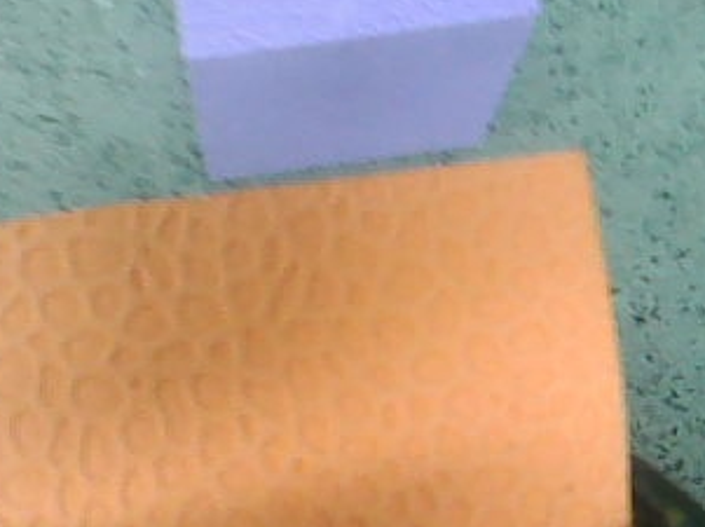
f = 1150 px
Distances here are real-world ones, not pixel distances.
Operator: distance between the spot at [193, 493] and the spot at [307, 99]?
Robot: Roughly 12.3 cm.
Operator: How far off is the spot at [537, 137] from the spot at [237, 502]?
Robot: Roughly 16.7 cm.
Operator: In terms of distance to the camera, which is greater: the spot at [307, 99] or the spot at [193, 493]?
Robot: The spot at [307, 99].
